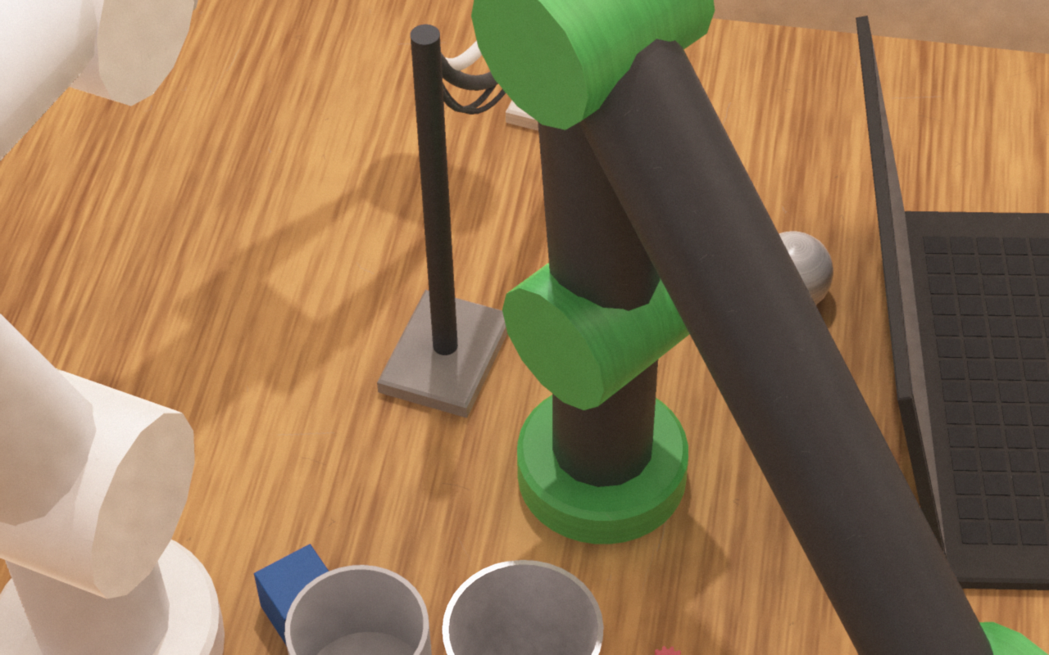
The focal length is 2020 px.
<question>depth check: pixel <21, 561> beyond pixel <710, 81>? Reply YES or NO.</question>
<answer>NO</answer>
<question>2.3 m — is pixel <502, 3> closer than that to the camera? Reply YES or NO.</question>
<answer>YES</answer>
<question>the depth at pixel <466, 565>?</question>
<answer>1.29 m</answer>
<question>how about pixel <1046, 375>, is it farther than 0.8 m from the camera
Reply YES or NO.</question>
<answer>YES</answer>
